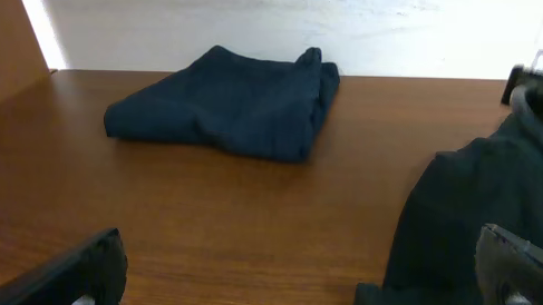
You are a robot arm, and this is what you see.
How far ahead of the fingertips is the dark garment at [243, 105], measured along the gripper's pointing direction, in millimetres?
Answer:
362 millimetres.
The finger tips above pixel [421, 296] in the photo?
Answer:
Yes.
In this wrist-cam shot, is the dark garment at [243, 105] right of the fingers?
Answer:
No.
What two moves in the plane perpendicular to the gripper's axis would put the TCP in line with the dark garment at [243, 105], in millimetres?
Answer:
78 millimetres to the left and 122 millimetres down.
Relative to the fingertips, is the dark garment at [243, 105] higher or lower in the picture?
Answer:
Higher.
